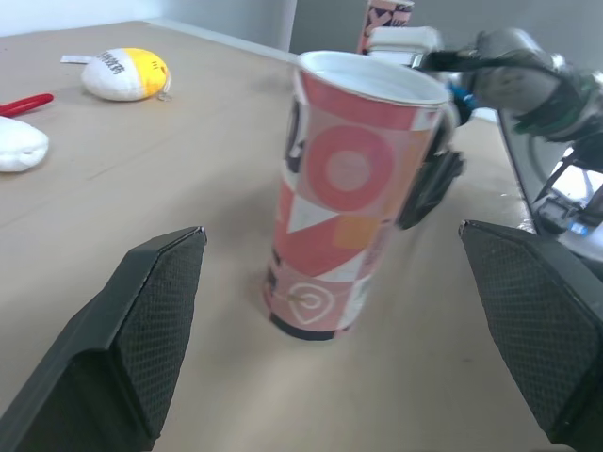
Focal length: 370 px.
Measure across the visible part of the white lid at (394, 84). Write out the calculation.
Real span ≈ 6.5 cm
Opposite edges: (299, 57), (448, 100)
Apparent span = √((448 − 299)² + (100 − 57)²) = 155 px
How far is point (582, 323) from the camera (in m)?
0.060
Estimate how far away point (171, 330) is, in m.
0.075
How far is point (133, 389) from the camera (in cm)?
6.0
